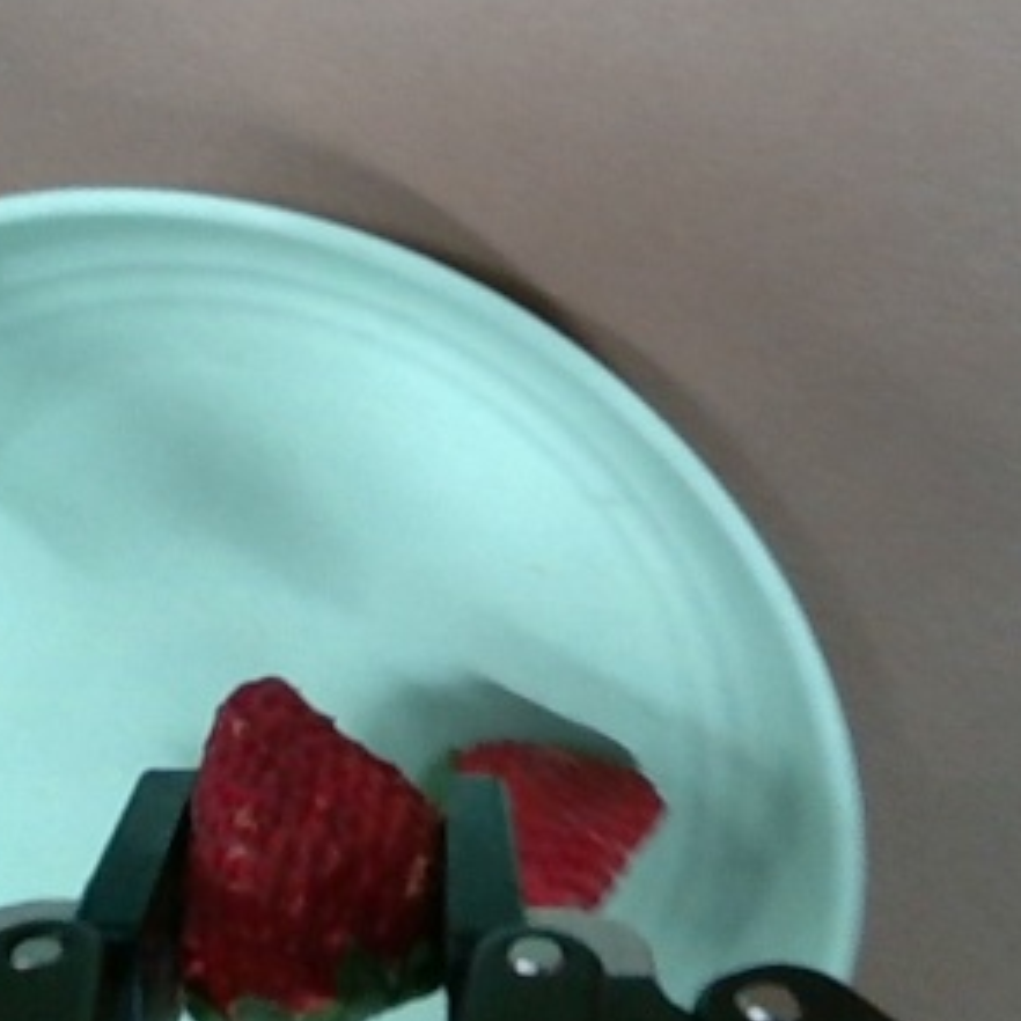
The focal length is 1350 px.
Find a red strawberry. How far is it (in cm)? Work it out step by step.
Pixel: (310, 866)
Edges: (189, 866), (439, 866)
Size in the image = 439 − 189 = 250 px
Physical size ≈ 2.6 cm
Distance from the camera = focal length × physical size ÷ size in the image = 1350 × 2.6 ÷ 250 = 14.0 cm
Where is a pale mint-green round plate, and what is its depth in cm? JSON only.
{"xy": [50, 467], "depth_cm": 21.4}
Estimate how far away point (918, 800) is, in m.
0.211
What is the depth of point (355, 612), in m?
0.212
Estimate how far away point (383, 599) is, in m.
0.211
